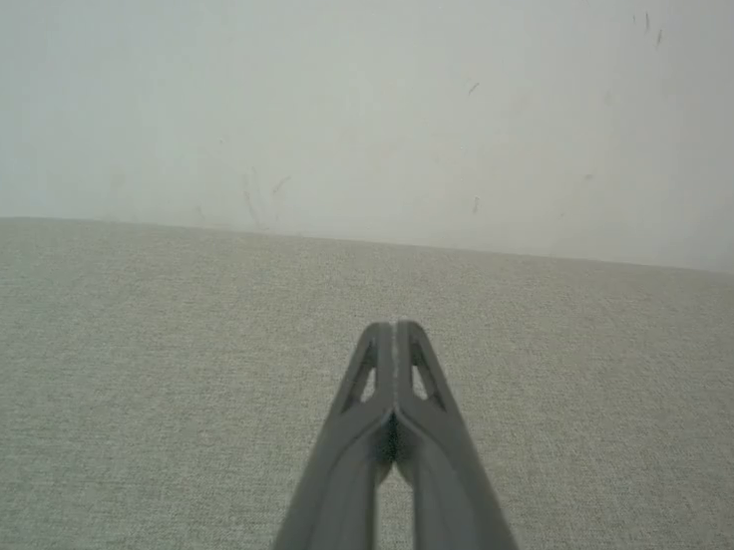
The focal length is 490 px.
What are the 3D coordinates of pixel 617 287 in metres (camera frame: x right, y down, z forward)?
(0.206, 0.011, 0.389)

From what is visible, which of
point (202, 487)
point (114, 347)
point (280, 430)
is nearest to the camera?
point (202, 487)

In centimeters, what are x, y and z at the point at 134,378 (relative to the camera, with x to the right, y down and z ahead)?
(-12.0, 5.3, 26.6)

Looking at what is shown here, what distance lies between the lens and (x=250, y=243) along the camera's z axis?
42.1cm

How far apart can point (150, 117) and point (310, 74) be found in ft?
0.581

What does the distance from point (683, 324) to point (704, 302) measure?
0.058 meters

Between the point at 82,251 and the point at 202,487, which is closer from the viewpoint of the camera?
the point at 202,487

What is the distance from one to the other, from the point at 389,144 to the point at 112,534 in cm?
43.9

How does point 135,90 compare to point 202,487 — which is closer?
point 202,487

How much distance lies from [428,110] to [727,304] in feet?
1.103

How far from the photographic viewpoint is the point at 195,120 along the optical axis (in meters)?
0.534

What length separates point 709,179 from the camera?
21.50 inches

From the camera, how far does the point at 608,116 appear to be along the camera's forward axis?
511 mm

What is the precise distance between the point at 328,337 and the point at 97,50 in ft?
1.336

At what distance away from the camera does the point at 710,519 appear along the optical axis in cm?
20.5

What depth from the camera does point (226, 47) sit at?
1.619ft

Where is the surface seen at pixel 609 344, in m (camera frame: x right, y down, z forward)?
(0.159, 0.046, 0.310)

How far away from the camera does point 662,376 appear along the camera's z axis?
286 mm

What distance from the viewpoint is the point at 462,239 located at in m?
0.599

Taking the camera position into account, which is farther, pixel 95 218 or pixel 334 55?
pixel 95 218

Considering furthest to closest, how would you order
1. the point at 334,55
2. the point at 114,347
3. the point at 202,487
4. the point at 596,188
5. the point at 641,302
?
the point at 596,188
the point at 334,55
the point at 641,302
the point at 114,347
the point at 202,487

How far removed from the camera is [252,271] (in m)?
0.374

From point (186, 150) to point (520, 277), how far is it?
38.3 centimetres
